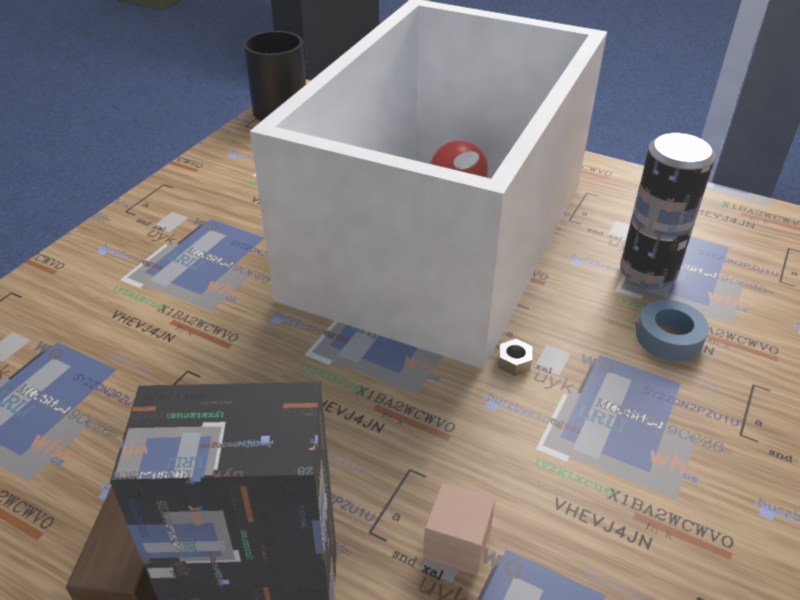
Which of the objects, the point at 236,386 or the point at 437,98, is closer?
the point at 236,386

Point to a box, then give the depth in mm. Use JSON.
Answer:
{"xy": [229, 491], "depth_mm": 358}

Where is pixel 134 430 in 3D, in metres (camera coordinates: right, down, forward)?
(-0.128, 0.063, 0.372)

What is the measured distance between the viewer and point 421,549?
0.505 metres

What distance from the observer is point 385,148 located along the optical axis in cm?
79.4

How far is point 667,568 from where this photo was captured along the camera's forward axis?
0.496 meters

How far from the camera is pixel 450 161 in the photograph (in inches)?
29.84

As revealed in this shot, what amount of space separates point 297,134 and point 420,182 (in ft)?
0.346

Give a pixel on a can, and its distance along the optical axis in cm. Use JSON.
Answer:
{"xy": [666, 209], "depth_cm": 64.4}

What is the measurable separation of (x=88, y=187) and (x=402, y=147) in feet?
5.722

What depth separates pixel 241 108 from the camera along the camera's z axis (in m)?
2.678

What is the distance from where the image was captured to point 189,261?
732 millimetres

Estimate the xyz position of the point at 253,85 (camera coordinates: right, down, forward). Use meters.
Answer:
(-0.174, -0.254, 0.911)

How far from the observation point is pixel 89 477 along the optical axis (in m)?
0.547

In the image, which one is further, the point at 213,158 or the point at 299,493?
the point at 213,158

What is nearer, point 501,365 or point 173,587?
point 173,587

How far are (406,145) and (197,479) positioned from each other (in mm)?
565

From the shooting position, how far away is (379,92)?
0.741m

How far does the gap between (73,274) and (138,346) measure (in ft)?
0.417
